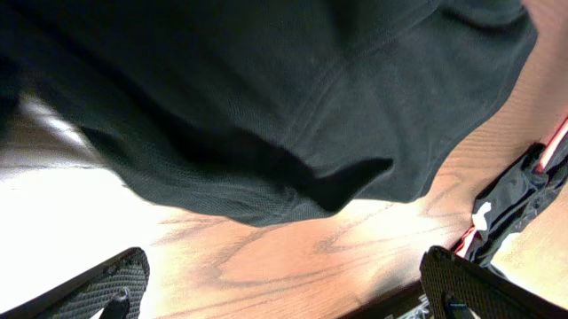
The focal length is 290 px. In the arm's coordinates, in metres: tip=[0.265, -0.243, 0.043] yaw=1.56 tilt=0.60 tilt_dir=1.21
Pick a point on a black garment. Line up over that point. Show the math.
Black garment: at (264, 110)
Where the gripper would land: (231, 188)
Gap right in the picture ≈ 0.023 m
Gap up in the picture ≈ 0.027 m
Picture right, in the arm's axes = (cos(yaw), sin(yaw)) = (cos(1.56), sin(1.56)) = (0.011, 1.000)
Picture up, in the arm's axes = (-sin(yaw), cos(yaw)) = (-1.000, 0.011)
Move = gap right × picture right + gap up × picture up = 0.023 × (0.011, 1.000) + 0.027 × (-1.000, 0.011) = (-0.027, 0.023) m
New position = tip + move = (0.265, -0.243) + (-0.027, 0.023) = (0.238, -0.220) m
Distance to move = √((-0.027)² + 0.023²) = 0.035 m
Lined up before the move (within 0.02 m)? 0.035 ≥ 0.02, so no
